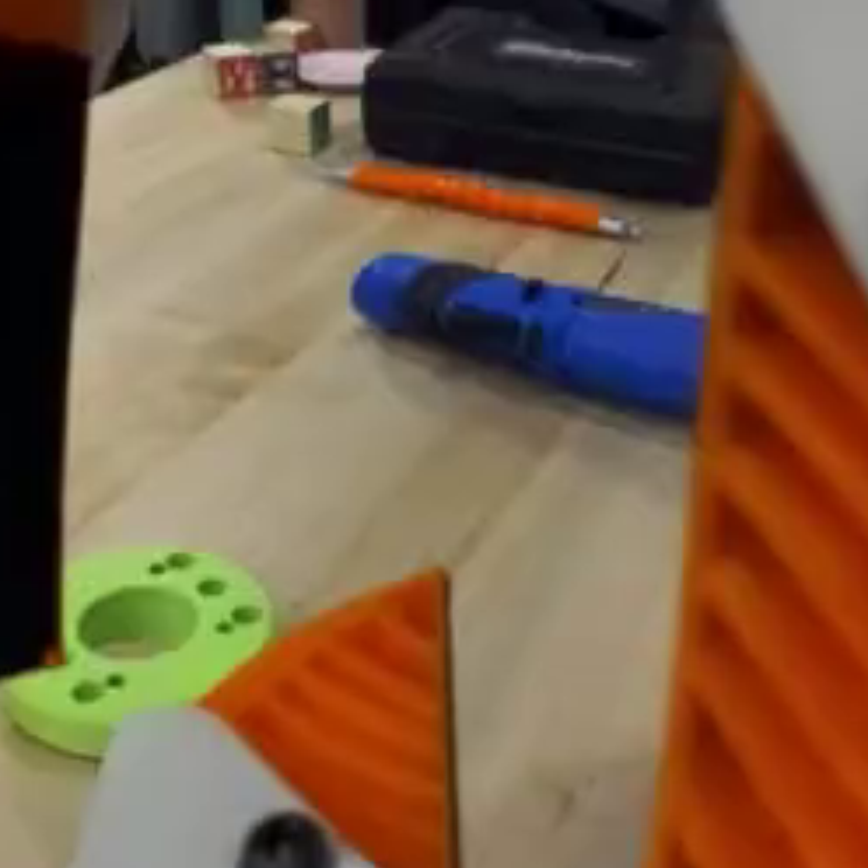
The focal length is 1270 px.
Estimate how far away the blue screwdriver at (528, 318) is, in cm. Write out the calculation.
Real size ≈ 4.1 cm
Endpoints: (518, 372), (536, 283)
Size in the image = √((536 − 518)² + (372 − 283)²) = 91 px
Distance from the camera = focal length × real size / size in the image = 1270 × 4.1 / 91 = 57.2 cm
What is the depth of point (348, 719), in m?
0.122
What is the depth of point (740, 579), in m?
0.114
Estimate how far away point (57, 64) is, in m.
0.168
